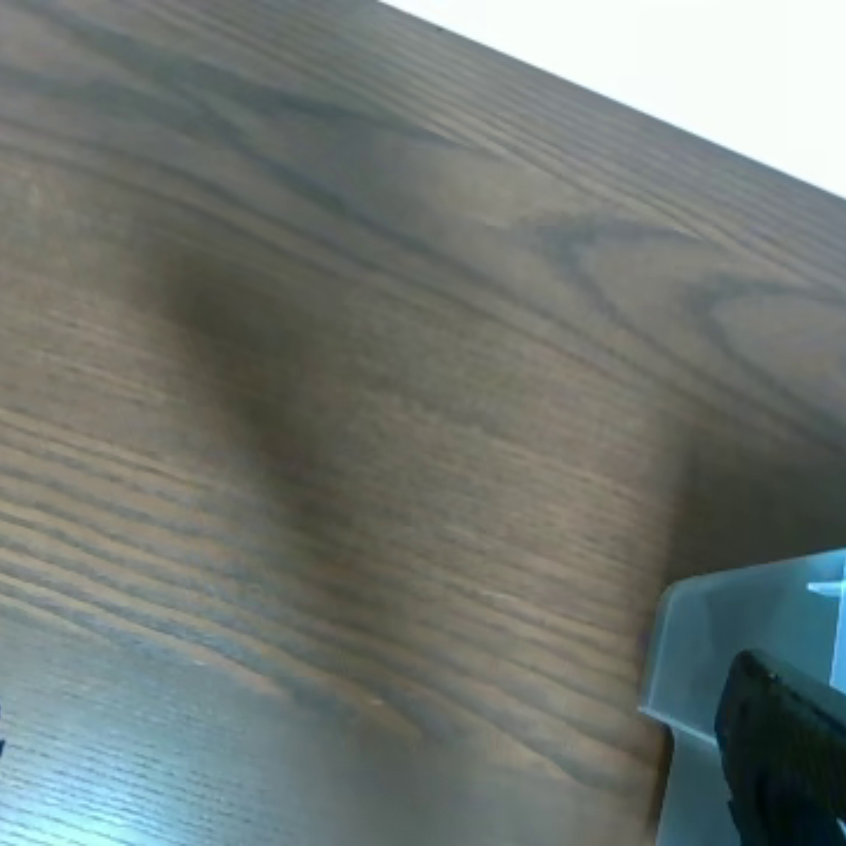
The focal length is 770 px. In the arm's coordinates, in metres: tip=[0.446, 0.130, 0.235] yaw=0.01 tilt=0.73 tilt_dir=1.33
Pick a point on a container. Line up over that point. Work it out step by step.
Container: at (797, 609)
Where the gripper would land: (217, 636)
Gap right in the image: about 0.195 m
Gap up in the image: about 0.012 m
Image right, in the arm's axes = (cos(yaw), sin(yaw)) = (cos(0.01), sin(0.01)) = (1.000, 0.010)
Image up, in the arm's axes = (-sin(yaw), cos(yaw)) = (-0.010, 1.000)
Move = gap right * image right + gap up * image up = 0.195 * (1.000, 0.010) + 0.012 * (-0.010, 1.000) = (0.195, 0.014) m
Goal = tip + move = (0.446, 0.130) + (0.195, 0.014) = (0.641, 0.144) m
Distance to move = sqrt(0.195^2 + 0.014^2) = 0.196 m
Lined up before the move (within 0.02 m)? 0.196 >= 0.02, so no
